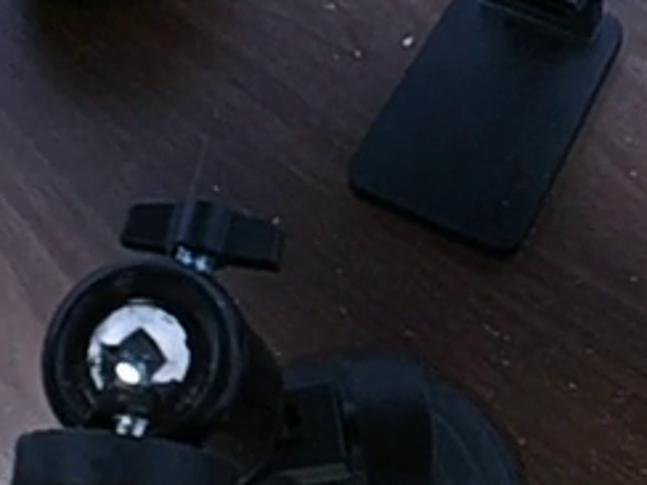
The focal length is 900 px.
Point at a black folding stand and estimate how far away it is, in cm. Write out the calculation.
Pixel: (473, 136)
Endpoints: (422, 50), (579, 128)
Apparent span = √((579 − 422)² + (128 − 50)²) = 175 px
True span ≈ 7.0 cm
Depth = focal length × true span / apparent span = 900 × 7.0 / 175 = 36.0 cm
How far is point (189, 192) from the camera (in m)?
0.338
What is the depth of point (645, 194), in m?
0.328
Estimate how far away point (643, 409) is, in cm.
28.6
